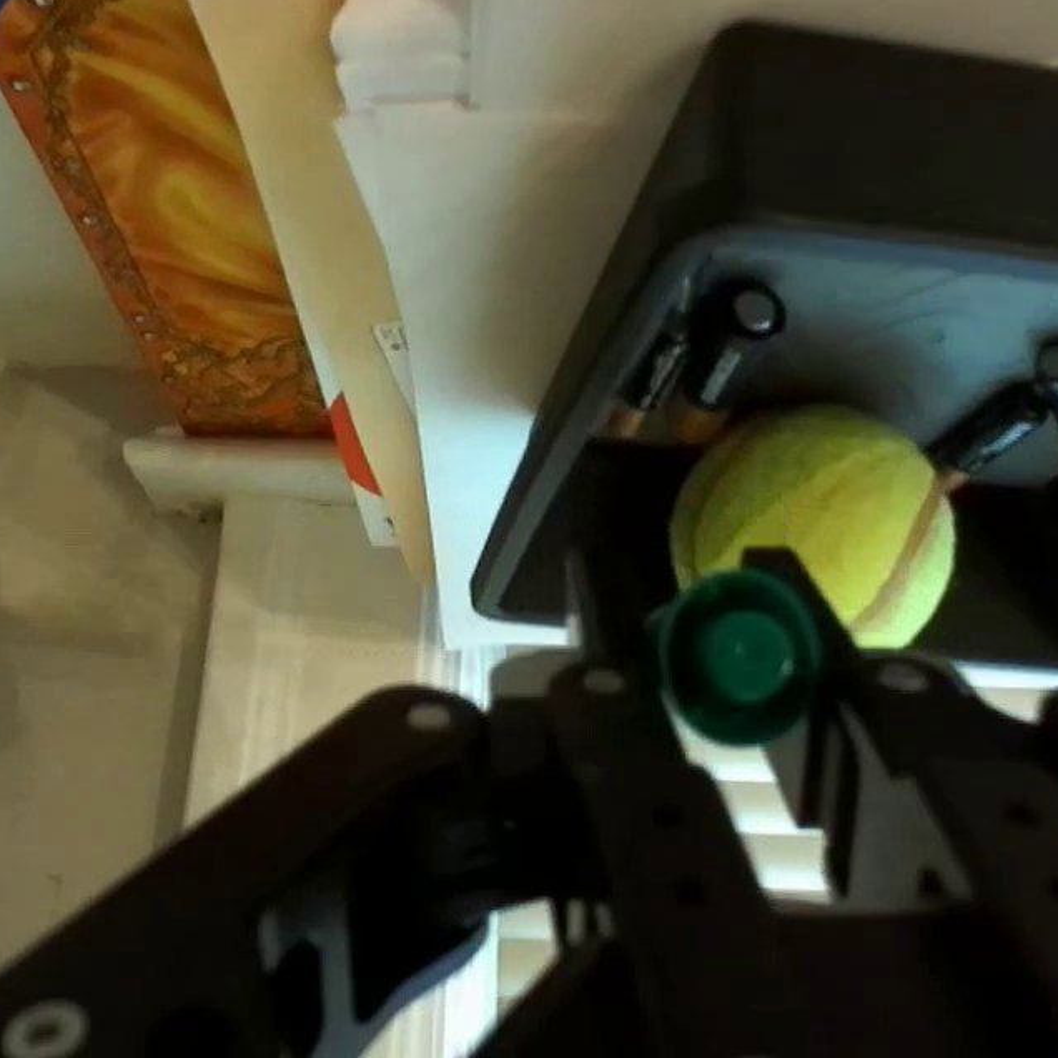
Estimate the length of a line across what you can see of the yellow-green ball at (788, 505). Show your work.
True size ~ 6.0 cm
Endpoints: (689, 474), (954, 557)
Size in the image = sqrt((954 - 689)**2 + (557 - 474)**2) = 278 px
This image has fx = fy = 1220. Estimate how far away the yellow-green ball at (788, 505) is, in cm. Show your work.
Depth = focal length * true size / size in the image = 1220 * 6.0 / 278 = 26.3 cm
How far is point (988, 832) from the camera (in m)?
0.095
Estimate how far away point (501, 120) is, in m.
0.209
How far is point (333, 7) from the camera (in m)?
0.204
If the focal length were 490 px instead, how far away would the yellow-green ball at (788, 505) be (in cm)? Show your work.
Depth = focal length * true size / size in the image = 490 * 6.0 / 278 = 10.6 cm
